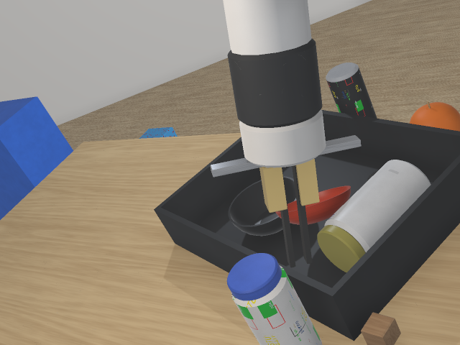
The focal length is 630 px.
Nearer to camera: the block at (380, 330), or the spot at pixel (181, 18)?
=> the block at (380, 330)
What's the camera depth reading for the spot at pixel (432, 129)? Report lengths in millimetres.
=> approx. 848mm
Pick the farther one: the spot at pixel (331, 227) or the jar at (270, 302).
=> the spot at pixel (331, 227)
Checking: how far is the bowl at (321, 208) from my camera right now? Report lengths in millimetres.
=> approx. 788mm
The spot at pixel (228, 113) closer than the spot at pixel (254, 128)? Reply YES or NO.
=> NO
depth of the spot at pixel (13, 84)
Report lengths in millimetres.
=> approx. 4344mm
